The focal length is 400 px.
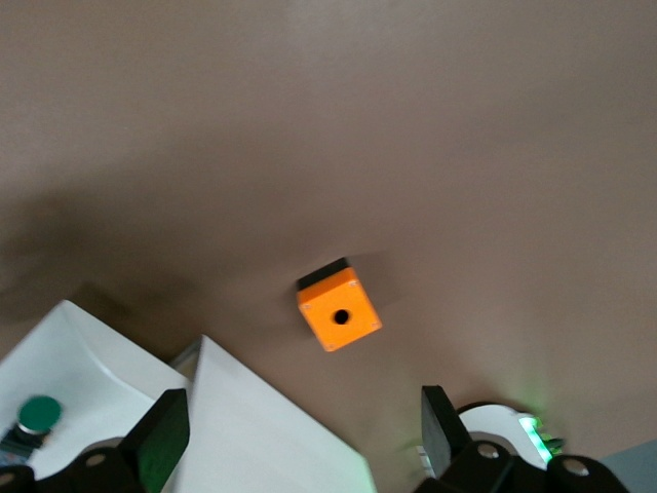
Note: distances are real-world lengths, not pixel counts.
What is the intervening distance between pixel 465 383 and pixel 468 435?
56.1cm

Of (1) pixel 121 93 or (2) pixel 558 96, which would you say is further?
(2) pixel 558 96

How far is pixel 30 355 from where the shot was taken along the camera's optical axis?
1.338ft

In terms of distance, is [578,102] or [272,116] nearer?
[272,116]

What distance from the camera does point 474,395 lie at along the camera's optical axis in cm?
64.1

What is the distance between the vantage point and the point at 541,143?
48.3 centimetres

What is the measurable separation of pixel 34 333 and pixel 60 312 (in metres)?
0.034

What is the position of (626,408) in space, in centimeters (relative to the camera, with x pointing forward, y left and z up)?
(70.9, -53.3, -28.8)

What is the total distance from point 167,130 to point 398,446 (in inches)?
23.31

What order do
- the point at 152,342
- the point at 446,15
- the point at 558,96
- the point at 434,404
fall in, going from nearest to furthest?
the point at 434,404 < the point at 446,15 < the point at 558,96 < the point at 152,342

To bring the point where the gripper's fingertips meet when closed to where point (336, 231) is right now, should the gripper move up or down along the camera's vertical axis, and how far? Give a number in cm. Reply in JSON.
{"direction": "up", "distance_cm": 8.0}

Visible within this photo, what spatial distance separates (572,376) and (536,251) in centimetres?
26.6

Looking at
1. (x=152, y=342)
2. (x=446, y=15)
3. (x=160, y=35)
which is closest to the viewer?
(x=160, y=35)

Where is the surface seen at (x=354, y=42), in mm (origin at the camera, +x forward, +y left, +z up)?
(409, -25, 213)

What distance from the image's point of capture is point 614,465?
76.9 cm

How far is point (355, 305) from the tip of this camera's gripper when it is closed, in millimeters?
305

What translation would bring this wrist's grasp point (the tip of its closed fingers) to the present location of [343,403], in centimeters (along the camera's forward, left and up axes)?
(44.1, -3.0, -17.7)

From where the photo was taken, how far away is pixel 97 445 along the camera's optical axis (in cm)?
11.5

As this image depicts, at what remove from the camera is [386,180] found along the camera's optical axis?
1.554 feet

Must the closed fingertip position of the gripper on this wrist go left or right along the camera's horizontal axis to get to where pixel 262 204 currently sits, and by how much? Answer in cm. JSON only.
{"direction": "left", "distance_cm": 6.9}

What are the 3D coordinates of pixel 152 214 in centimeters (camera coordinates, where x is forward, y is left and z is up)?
(44.9, 20.3, 3.9)

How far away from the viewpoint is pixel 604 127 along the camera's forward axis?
0.487m

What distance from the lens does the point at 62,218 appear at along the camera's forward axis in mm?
436

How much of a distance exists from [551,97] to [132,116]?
46.9 centimetres

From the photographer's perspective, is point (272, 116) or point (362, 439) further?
point (362, 439)

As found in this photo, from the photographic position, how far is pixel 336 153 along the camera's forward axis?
45.2cm

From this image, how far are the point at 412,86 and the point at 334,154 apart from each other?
0.113 meters
